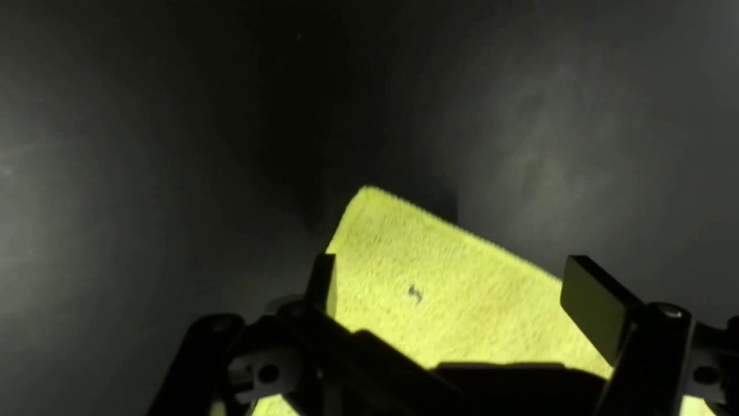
Q: Report the depth value at pixel x=55, y=162. In m, please. Just the number.
A: 0.152
Q: I'm trying to tell which is farther from the camera, pixel x=549, y=210 or pixel x=212, y=143.
A: pixel x=549, y=210
Q: What's the range from the camera to pixel x=31, y=20, in m? Just the number.
A: 0.139
Q: From this vantage point, how far off is pixel x=648, y=159, in m? Just the number.
A: 0.203
Q: Let me check the distance from pixel x=55, y=162 to pixel x=275, y=233. In m, please. Just the number.
A: 0.082
Q: What's the camera depth reading for pixel x=389, y=279, in m? Just the number.
A: 0.191
Q: Along the viewing direction, how far away is pixel x=275, y=233, in m? Just the number.
A: 0.176
